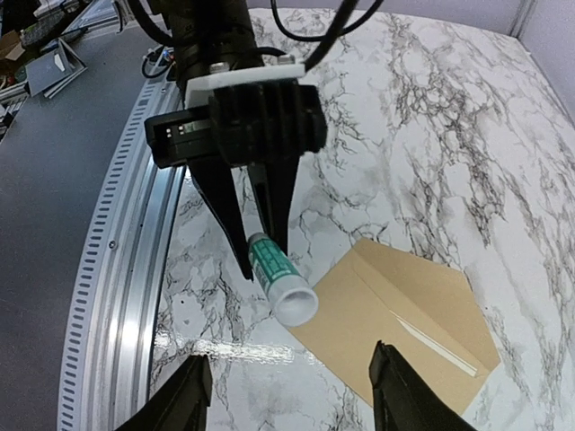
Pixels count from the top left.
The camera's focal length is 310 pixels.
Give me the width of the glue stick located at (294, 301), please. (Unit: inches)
about 0.7 inches
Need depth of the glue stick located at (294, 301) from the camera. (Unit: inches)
about 5.0 inches
